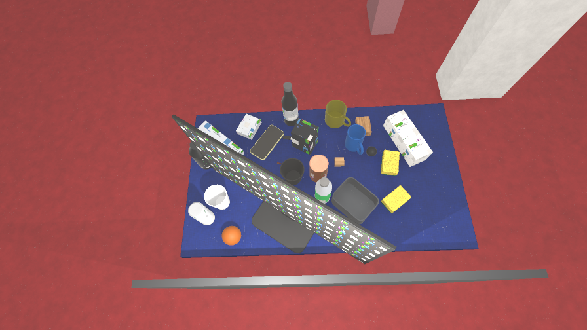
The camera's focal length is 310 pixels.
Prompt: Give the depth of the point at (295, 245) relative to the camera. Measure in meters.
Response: Approx. 1.07 m.

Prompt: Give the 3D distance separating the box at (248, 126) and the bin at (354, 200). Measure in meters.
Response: Approx. 0.51 m.

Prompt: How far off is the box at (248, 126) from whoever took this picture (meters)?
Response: Approx. 1.24 m.

